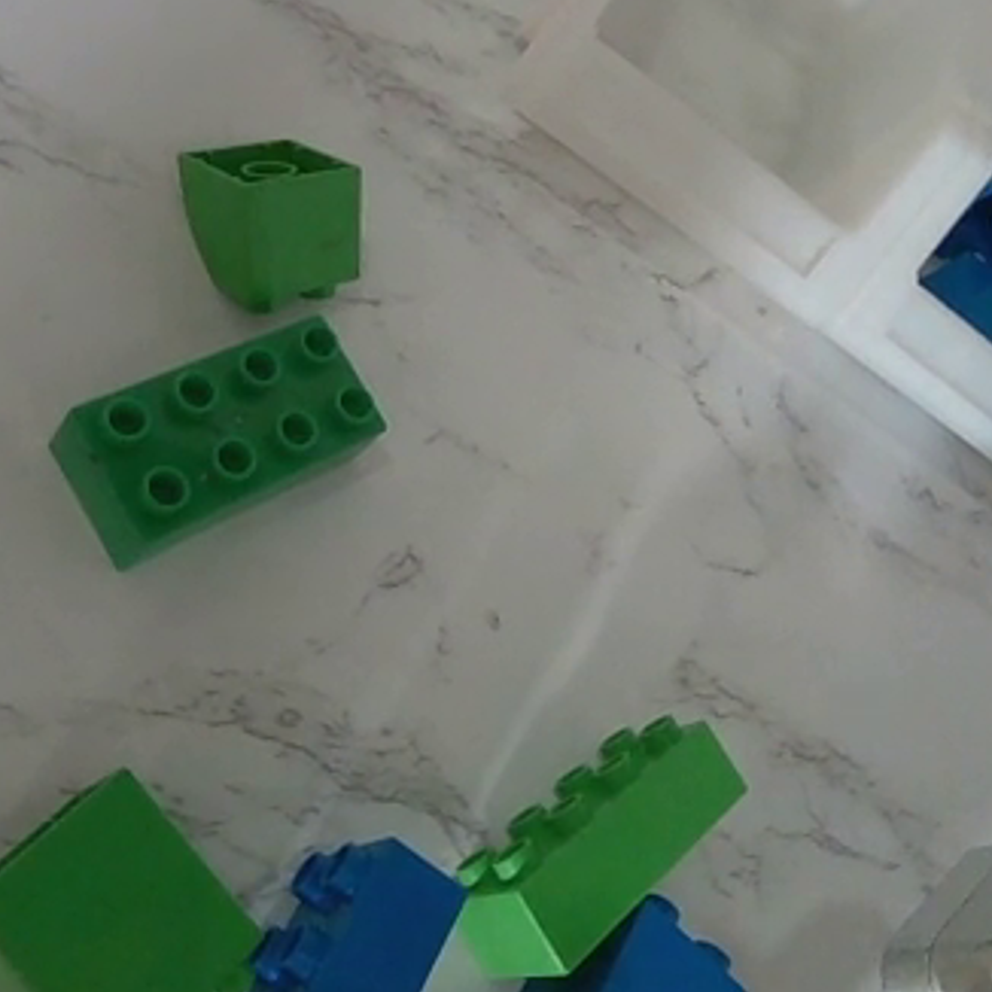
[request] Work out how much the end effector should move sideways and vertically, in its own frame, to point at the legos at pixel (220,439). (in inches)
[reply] Move 2.7 in left and 2.3 in down.
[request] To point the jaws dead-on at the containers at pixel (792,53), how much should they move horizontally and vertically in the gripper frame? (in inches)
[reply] You'd move 3.5 in right and 1.8 in down.
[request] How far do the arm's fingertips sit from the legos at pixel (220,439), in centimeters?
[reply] I'd put it at 16.4 cm.
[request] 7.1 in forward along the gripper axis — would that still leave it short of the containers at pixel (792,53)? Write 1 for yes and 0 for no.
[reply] 1
